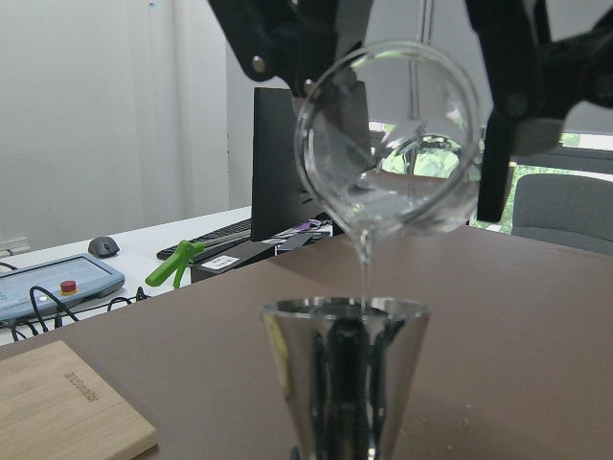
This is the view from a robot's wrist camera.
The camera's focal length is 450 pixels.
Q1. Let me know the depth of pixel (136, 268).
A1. From the viewpoint of this photo, pixel (136, 268) is 112.8 centimeters away.

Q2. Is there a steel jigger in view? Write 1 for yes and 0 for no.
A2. 1

